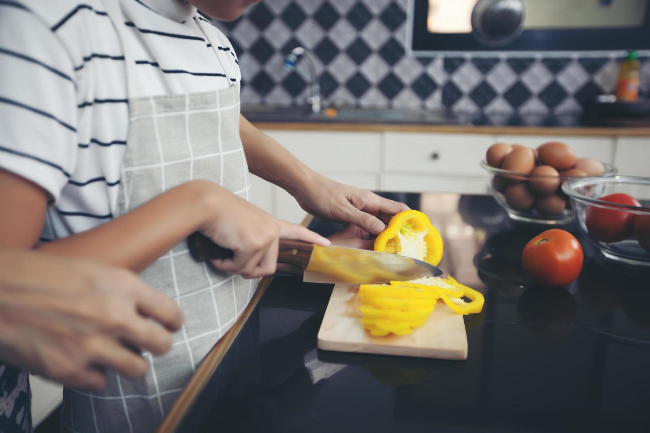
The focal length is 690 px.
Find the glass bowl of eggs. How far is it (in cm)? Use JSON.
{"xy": [538, 179], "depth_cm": 102.4}
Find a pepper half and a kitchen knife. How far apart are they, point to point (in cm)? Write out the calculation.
Pepper half: at (411, 237), depth ≈ 86.8 cm
Kitchen knife: at (330, 261), depth ≈ 76.2 cm
Offset in the image plane ≈ 10.7 cm
Depth offset = 86.8 − 76.2 = 10.6 cm
Total distance = √(offset in the image plane² + depth offset²) = √(10.7² + 10.6²) = 15.1 cm
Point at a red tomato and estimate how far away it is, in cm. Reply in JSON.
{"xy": [553, 258], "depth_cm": 79.8}
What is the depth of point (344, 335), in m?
0.698
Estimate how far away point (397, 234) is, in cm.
86.5
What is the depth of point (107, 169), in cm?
64.0
